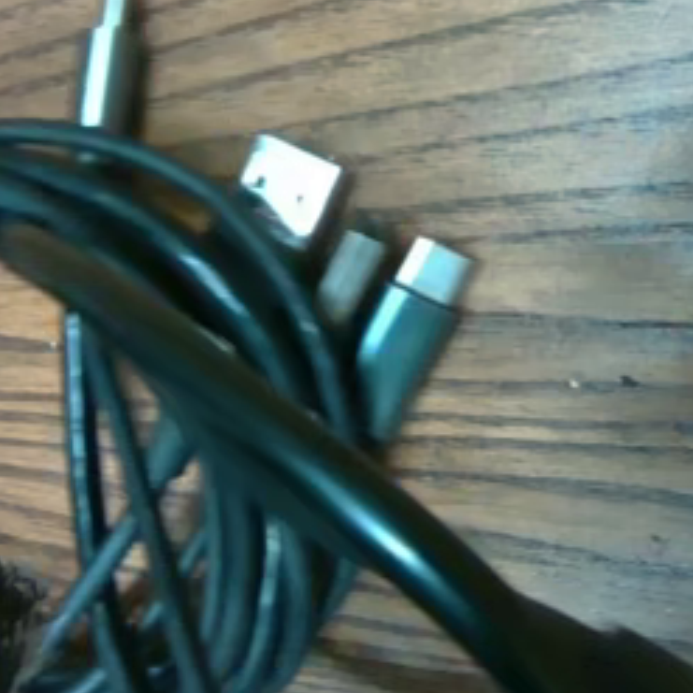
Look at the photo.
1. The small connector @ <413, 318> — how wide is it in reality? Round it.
1 cm
